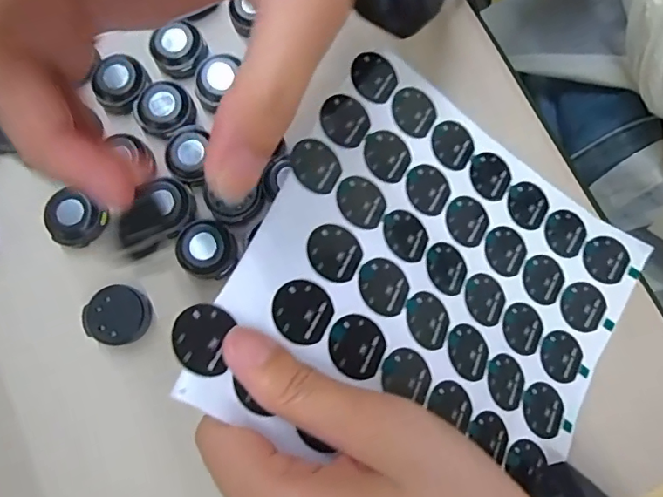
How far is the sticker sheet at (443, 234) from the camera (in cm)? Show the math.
Edges: (435, 87), (209, 416)
Physical span ≈ 17.2 cm
Apparent span = √((435 - 209)² + (416 - 87)²) = 399 px
Focal length ≈ 500 px
Distance = focal length · physical span / apparent span = 500 · 17.2 / 399 = 21.6 cm
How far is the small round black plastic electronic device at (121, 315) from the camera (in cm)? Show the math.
Edges: (81, 315), (152, 315)
Physical span ≈ 3.6 cm
Apparent span = 152 - 81 = 71 px
Distance = focal length · physical span / apparent span = 500 · 3.6 / 71 = 25.4 cm
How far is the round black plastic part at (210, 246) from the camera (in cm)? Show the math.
Edges: (174, 250), (237, 250)
Physical span ≈ 3.2 cm
Apparent span = 237 - 174 = 63 px
Distance = focal length · physical span / apparent span = 500 · 3.2 / 63 = 25.4 cm
